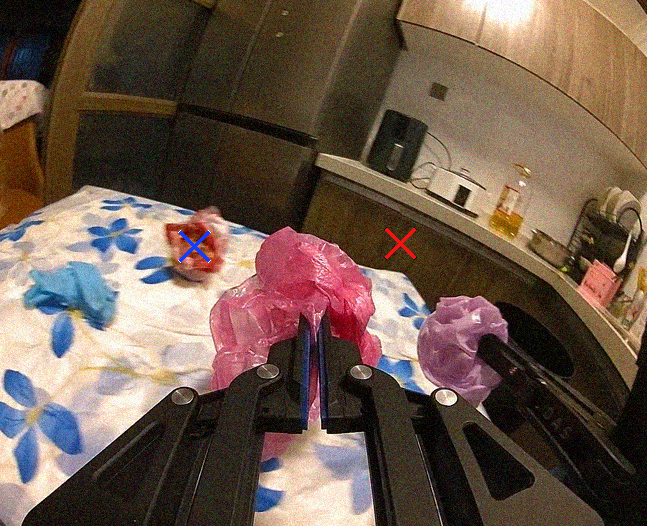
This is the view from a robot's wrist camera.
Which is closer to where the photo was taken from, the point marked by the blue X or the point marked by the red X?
point marked by the blue X
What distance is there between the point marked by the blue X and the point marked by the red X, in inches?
30.1
